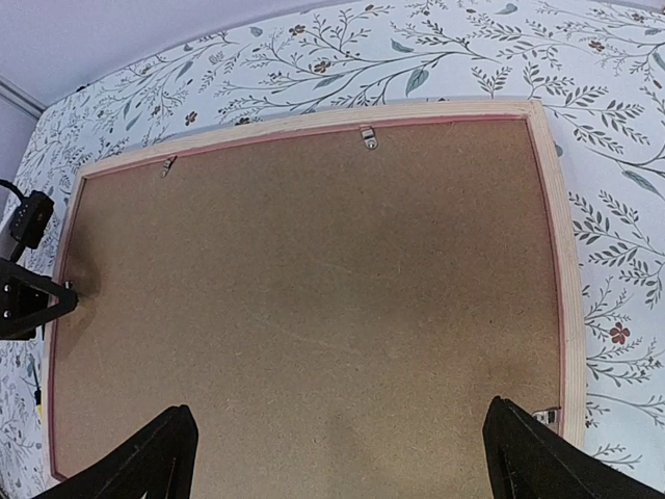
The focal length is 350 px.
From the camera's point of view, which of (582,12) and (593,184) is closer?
(593,184)

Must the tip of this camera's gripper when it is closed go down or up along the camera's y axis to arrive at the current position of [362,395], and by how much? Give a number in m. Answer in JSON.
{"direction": "down", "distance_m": 0.035}

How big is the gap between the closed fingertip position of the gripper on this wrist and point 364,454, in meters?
0.116

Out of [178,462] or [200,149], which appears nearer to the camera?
[178,462]

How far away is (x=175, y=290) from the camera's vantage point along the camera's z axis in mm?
258

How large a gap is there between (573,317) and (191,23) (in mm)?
520

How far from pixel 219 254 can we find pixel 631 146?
1.070 ft

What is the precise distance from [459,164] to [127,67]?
0.505 m

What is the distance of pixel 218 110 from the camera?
322 millimetres

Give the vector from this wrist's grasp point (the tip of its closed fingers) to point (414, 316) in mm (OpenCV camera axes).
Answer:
(45, -12, 108)

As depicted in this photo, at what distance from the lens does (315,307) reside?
0.728ft

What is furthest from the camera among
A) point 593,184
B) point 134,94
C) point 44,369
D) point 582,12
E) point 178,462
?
point 134,94

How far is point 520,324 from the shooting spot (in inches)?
7.16

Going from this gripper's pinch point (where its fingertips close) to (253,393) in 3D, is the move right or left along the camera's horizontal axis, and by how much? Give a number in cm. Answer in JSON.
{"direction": "left", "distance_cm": 5.5}

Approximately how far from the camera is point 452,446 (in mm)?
173

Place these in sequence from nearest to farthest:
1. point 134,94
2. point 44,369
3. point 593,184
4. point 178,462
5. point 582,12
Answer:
point 178,462
point 593,184
point 582,12
point 44,369
point 134,94

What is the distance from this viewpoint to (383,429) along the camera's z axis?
0.186 m

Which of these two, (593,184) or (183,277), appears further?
(183,277)

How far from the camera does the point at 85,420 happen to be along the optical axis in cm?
24.3

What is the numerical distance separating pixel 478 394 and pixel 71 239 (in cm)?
41.5

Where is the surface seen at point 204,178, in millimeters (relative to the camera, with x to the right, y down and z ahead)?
(-111, -59, 285)

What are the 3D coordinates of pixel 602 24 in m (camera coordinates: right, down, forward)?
(0.259, -0.216, 0.226)

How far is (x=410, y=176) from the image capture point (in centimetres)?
22.7

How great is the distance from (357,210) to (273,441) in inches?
6.30

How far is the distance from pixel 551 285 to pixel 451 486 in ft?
0.432

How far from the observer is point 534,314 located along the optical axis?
18.1cm

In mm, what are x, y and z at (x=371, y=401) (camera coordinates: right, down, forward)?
(22, 90, 194)
